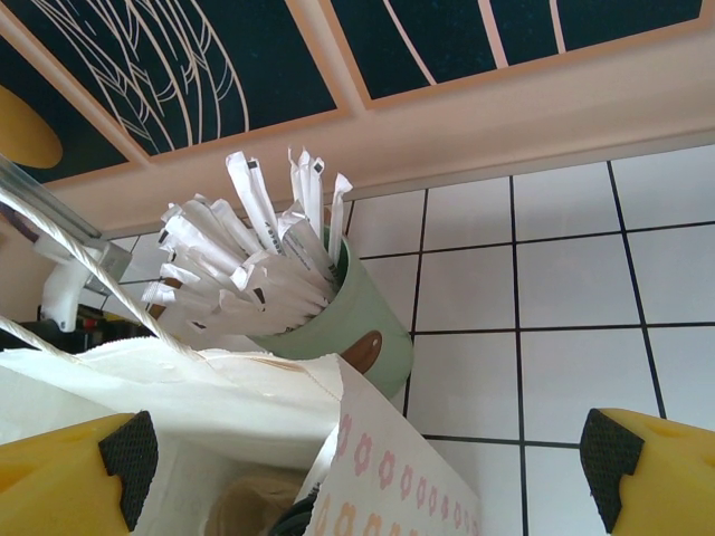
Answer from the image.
sensor-to-surface at <274, 185> distance (m):
0.647
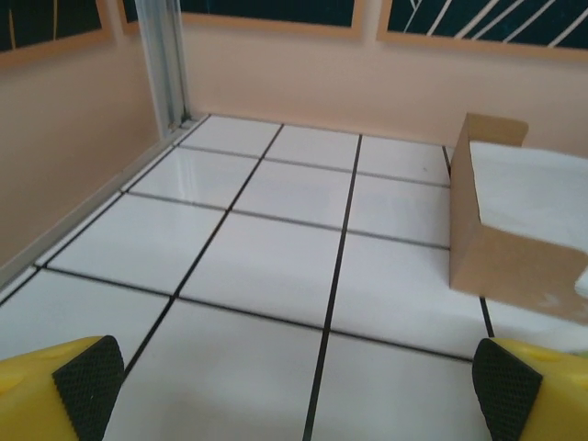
sensor-to-surface at <529, 73> distance (m):
0.409
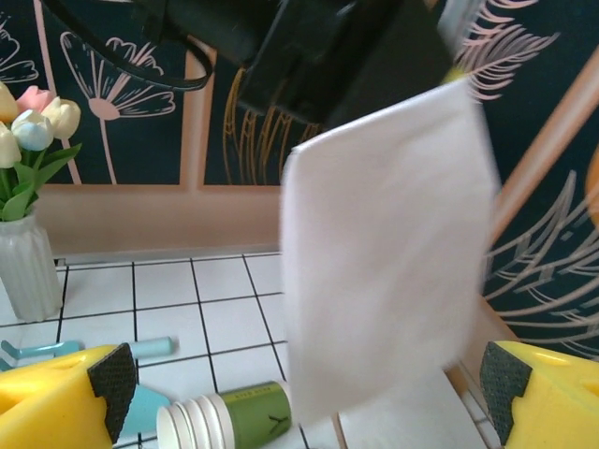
sensor-to-surface at <212, 258> distance (m):
0.708
